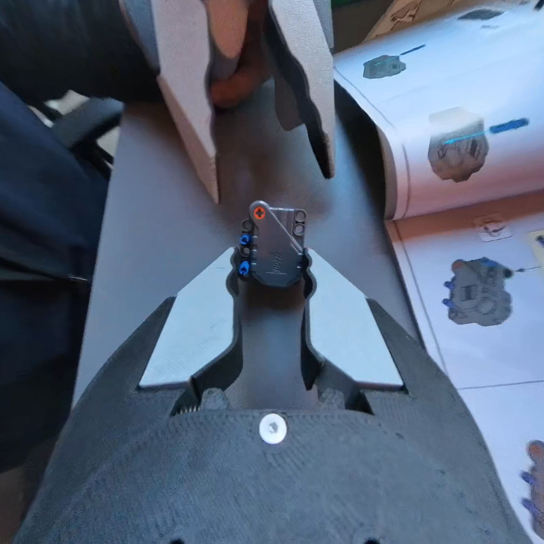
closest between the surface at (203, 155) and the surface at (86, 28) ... the surface at (203, 155)
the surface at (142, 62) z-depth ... 8.7 in
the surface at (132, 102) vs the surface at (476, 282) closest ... the surface at (476, 282)
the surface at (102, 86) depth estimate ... 9.8 in
